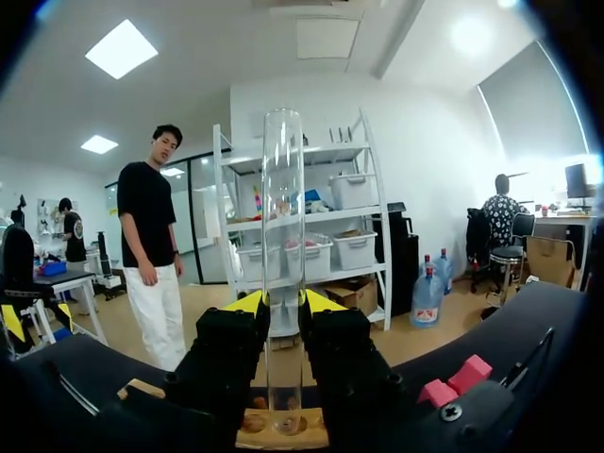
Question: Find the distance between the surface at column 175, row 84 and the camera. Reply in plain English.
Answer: The surface at column 175, row 84 has a depth from the camera of 161 cm.

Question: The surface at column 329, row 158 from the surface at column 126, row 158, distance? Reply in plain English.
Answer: The segment joining the surface at column 329, row 158 and the surface at column 126, row 158 has a length of 403 cm.

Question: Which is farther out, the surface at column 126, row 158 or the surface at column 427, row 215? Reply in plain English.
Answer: Between the surface at column 126, row 158 and the surface at column 427, row 215, the greater distance from the camera belongs to the surface at column 126, row 158.

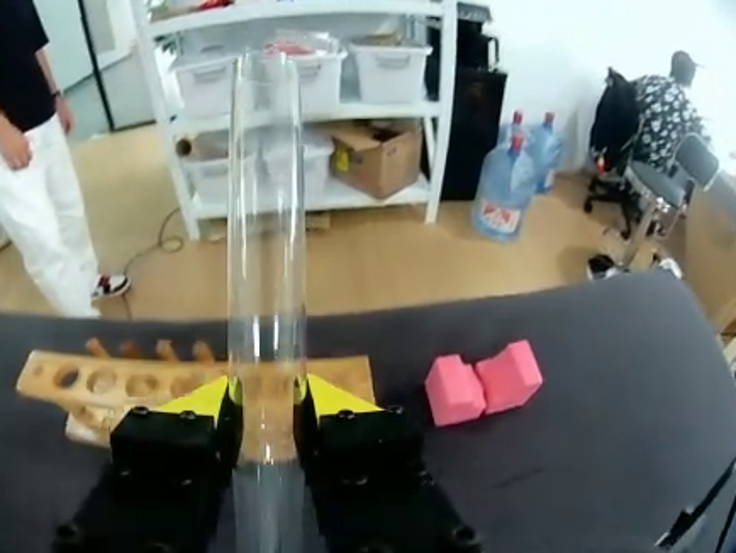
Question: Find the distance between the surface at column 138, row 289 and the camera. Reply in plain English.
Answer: The surface at column 138, row 289 has a depth from the camera of 132 cm.

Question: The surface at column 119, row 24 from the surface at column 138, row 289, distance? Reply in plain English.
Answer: The segment joining the surface at column 119, row 24 and the surface at column 138, row 289 has a length of 254 cm.

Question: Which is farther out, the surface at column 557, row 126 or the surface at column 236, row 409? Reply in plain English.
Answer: Between the surface at column 557, row 126 and the surface at column 236, row 409, the greater distance from the camera belongs to the surface at column 557, row 126.

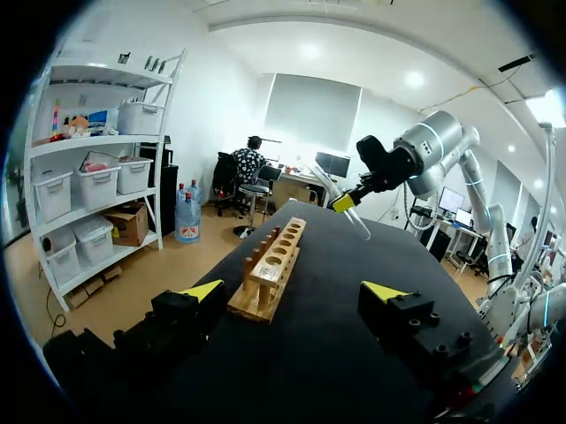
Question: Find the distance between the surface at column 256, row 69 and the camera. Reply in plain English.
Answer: The surface at column 256, row 69 has a depth from the camera of 243 cm.

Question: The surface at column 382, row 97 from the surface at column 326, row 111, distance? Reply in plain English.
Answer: The segment joining the surface at column 382, row 97 and the surface at column 326, row 111 has a length of 99 cm.

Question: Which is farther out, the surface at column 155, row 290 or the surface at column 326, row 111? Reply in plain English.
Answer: Between the surface at column 155, row 290 and the surface at column 326, row 111, the greater distance from the camera belongs to the surface at column 326, row 111.

